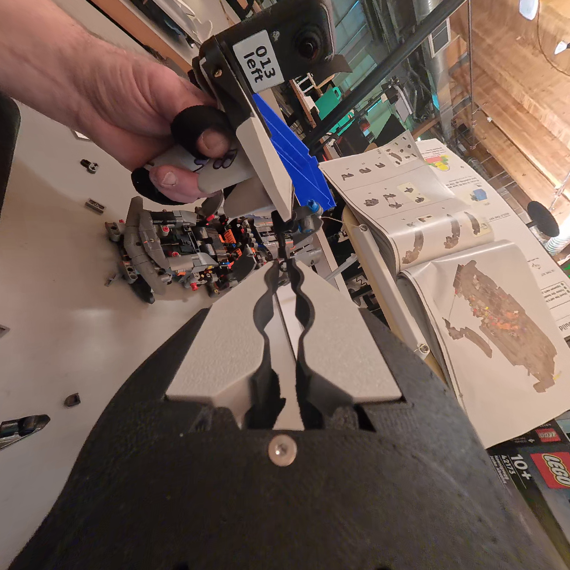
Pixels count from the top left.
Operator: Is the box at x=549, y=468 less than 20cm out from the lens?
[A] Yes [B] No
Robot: B
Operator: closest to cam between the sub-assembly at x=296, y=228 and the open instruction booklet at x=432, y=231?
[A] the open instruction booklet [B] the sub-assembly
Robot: B
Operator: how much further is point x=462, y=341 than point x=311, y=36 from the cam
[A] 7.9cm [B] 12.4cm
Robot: B
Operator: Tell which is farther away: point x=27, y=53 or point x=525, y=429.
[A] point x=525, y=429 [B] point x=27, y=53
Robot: A
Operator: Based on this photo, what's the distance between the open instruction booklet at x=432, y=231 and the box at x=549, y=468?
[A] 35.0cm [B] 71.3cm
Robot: A
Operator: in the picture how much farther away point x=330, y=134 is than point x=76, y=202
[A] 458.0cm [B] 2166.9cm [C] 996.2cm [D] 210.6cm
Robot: D
